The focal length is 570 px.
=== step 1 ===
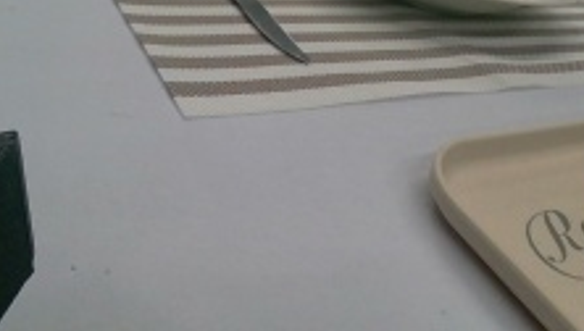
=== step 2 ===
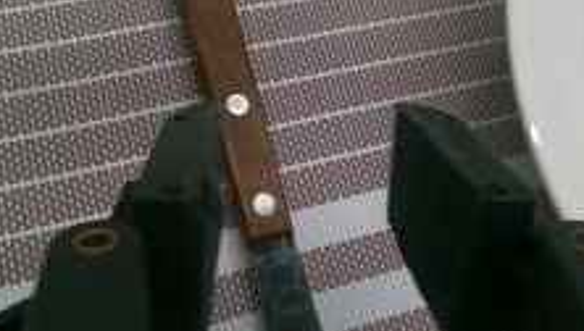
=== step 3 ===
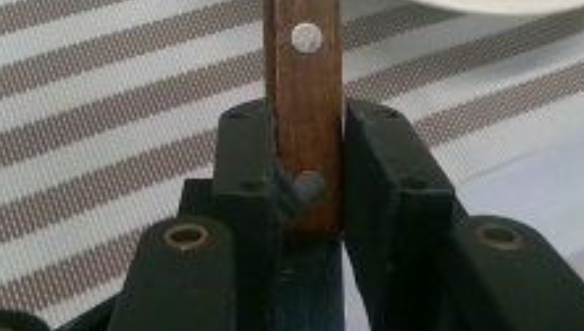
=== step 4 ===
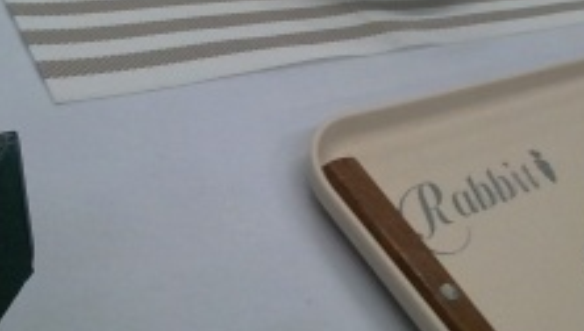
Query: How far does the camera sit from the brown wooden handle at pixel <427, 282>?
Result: 187 mm
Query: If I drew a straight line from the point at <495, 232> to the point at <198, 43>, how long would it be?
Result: 155 mm
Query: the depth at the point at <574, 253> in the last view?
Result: 236 mm
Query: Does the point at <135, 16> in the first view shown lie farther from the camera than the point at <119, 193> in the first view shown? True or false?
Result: true
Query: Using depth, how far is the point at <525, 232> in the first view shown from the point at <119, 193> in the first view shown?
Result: 148 mm
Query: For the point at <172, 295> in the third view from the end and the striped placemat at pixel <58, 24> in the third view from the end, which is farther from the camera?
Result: the striped placemat at pixel <58, 24> in the third view from the end
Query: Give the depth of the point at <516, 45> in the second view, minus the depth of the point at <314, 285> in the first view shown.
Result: -33 mm
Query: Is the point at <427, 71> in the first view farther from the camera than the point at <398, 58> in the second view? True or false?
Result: true
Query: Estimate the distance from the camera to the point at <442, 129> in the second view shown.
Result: 96 mm
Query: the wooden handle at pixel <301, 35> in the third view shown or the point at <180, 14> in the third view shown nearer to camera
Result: the wooden handle at pixel <301, 35> in the third view shown
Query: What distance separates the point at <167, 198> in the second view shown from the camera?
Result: 77 mm
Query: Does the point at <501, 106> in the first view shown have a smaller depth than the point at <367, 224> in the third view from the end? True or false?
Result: false
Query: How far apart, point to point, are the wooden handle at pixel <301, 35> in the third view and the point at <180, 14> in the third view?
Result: 115 mm
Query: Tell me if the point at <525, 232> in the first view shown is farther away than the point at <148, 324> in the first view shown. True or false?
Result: true
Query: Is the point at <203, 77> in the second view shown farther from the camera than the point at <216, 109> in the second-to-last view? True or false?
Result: false
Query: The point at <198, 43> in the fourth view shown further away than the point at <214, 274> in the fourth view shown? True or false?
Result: true
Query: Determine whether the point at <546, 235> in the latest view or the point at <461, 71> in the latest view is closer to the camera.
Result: the point at <546, 235> in the latest view
